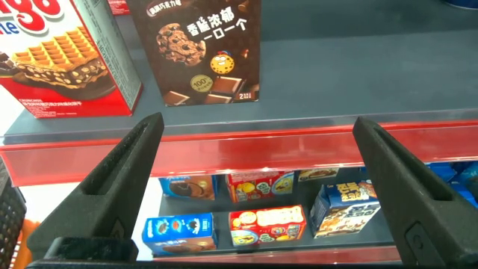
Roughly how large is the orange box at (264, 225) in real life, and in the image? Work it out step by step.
Actual size ≈ 13.9 cm
Edge pixels: (230, 229), (305, 221)
Size in pixels = √((305 − 230)² + (229 − 221)²) = 75 px
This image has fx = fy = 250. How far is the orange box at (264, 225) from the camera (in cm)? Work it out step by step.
Depth = focal length × actual size ÷ size in pixels = 250 × 13.9 ÷ 75 = 46.3 cm
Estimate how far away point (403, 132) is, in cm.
21.2
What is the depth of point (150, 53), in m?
0.184
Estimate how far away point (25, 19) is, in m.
0.157
